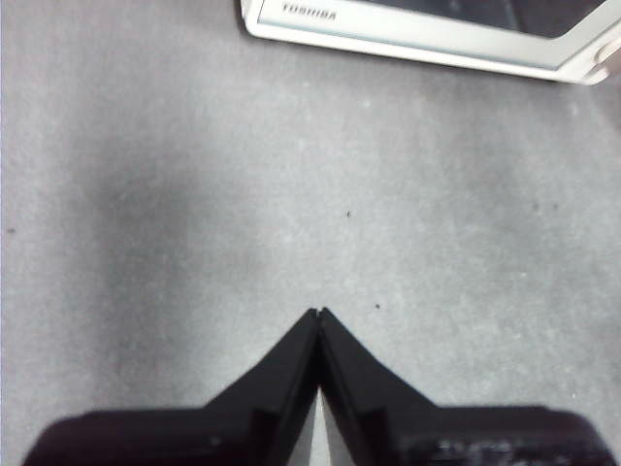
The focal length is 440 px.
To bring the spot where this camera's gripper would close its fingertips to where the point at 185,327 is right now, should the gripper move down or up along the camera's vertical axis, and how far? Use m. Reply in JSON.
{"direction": "down", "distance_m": 0.029}

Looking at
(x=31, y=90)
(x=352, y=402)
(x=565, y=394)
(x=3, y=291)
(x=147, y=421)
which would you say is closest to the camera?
(x=147, y=421)

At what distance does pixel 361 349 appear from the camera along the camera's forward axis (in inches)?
4.00

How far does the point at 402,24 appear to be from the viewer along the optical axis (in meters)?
0.340

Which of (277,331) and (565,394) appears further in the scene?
(565,394)

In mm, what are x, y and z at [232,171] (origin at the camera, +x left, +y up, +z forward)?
(61, 45, 317)

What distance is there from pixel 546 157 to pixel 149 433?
0.464m

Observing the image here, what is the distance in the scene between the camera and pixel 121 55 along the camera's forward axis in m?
0.314

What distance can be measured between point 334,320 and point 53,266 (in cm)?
21.3

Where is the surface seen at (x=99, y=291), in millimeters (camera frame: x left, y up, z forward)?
(130, -35, 264)

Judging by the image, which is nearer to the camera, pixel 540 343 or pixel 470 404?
pixel 470 404

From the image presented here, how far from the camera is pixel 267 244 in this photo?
12.17 inches

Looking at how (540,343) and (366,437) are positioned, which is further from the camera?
(540,343)

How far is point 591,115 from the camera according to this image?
1.577ft

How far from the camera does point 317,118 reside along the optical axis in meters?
0.356

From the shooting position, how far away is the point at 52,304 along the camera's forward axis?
0.254 m

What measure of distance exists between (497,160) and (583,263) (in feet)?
0.406

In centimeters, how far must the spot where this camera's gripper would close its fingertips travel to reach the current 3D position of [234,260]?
18.4

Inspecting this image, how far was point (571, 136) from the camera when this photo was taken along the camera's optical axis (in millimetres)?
458

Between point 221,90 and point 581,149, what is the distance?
367 millimetres

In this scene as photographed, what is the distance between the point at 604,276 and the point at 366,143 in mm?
259

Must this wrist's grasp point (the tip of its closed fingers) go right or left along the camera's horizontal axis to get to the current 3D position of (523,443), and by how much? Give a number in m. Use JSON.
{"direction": "right", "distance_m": 0.023}

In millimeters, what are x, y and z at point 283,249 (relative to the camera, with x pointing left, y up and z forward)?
(24, -11, 312)

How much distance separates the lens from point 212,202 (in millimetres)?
305

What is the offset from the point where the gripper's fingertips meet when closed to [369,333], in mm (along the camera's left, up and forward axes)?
(-36, -42, 192)

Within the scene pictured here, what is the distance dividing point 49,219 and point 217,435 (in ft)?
0.861

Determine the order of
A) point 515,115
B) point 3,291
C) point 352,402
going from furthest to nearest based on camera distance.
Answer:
point 515,115 → point 3,291 → point 352,402
